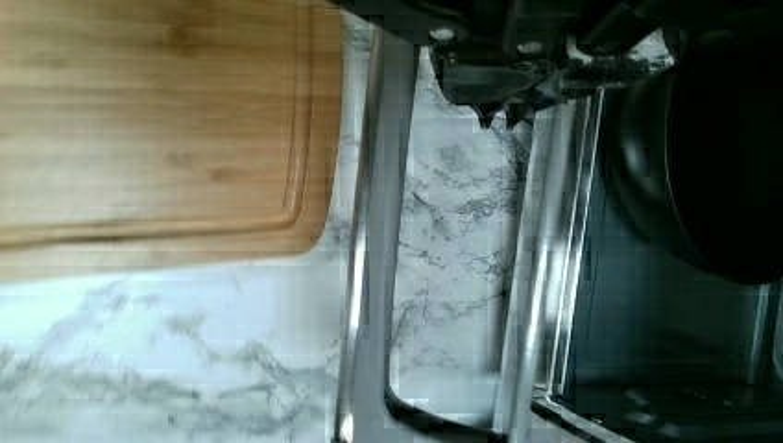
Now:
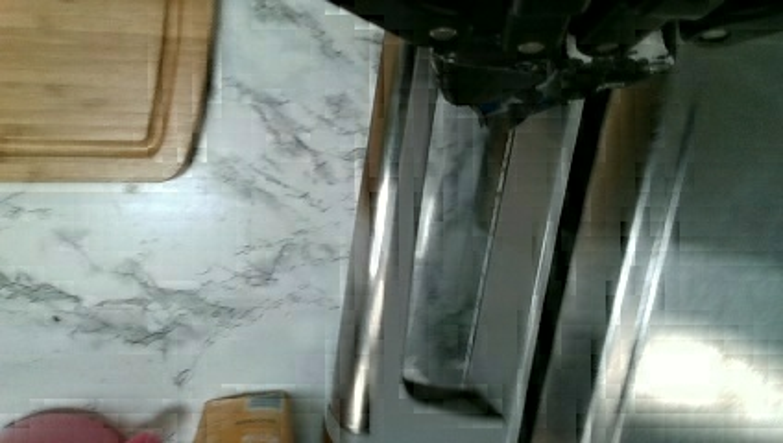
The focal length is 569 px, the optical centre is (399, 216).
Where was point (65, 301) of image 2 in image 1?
[181, 398]
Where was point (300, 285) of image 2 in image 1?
[422, 348]
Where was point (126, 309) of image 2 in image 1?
[249, 397]
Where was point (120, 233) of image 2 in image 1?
[242, 314]
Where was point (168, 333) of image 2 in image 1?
[295, 417]
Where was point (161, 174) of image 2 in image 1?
[294, 247]
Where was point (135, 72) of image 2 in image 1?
[268, 137]
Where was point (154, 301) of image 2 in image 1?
[279, 385]
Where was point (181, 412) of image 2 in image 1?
out of view
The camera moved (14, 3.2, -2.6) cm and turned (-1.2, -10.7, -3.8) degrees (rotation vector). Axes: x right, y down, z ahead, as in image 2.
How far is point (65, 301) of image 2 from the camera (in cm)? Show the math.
Same point in image 1: (181, 398)
Lens distortion: small
With the camera's turn undone = (181, 398) rotated by (1.2, 10.7, 3.8) degrees = (287, 365)
Disparity in x = 287 - 65 = 222 px
Pixels from centre = 287 - 399 = -112 px
Depth = (focal length * move right - pixels from centre * move ahead) / disparity = (569 * 14 - (-112) * (-2.6)) / 222 = (7966 - 291.2) / 222 = 7674.8 / 222 = 34.6 cm
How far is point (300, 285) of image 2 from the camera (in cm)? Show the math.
Same point in image 1: (422, 348)
Lens distortion: small
With the camera's turn undone = (422, 348) rotated by (1.2, 10.7, 3.8) degrees = (521, 343)
Disparity in x = 521 - 300 = 221 px
Pixels from centre = 521 - 399 = 122 px
Depth = (focal length * move right - pixels from centre * move ahead) / disparity = (569 * 14 - 122 * (-2.6)) / 221 = (7966 - (-317.2)) / 221 = 8283.2 / 221 = 37.5 cm
